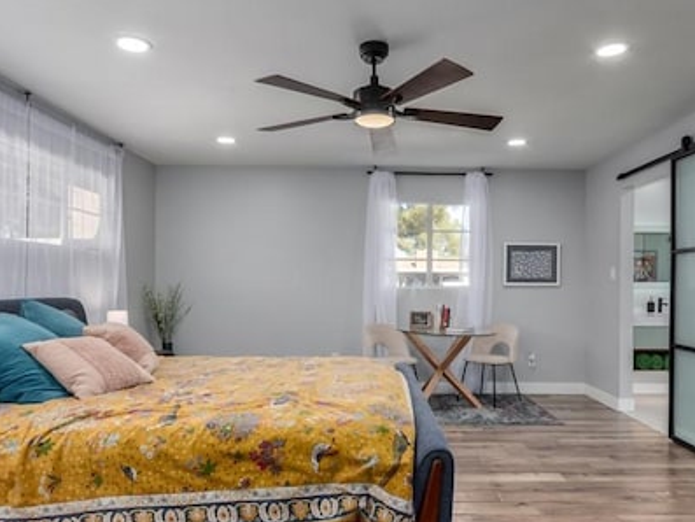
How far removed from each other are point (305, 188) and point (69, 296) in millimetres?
2583

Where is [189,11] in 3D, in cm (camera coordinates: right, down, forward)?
(-72, -115, 243)

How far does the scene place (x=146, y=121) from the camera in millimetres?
4080

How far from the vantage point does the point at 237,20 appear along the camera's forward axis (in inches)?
98.8

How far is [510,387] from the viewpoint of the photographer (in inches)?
212

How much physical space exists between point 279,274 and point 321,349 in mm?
945

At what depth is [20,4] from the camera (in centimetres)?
243

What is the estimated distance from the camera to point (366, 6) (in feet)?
7.65

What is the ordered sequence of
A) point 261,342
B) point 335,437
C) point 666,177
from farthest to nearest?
point 261,342, point 666,177, point 335,437

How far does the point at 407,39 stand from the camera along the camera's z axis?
2611 mm

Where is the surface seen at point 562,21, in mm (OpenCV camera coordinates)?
(1044, -1148, 2426)

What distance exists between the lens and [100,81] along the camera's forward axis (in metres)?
3.29

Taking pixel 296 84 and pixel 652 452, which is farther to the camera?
pixel 652 452

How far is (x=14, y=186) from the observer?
11.0ft

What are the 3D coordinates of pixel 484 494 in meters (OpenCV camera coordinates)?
(0.78, 1.33, 2.75)

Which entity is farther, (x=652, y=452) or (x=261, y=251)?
(x=261, y=251)

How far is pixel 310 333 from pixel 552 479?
3.07 metres

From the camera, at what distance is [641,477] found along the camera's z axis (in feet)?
9.75

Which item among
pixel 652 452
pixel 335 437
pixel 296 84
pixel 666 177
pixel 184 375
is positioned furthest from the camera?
pixel 666 177

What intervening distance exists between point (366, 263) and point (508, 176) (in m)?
1.86

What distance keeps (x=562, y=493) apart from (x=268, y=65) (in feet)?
9.83

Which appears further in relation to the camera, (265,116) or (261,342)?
(261,342)

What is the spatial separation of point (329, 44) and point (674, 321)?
3243mm
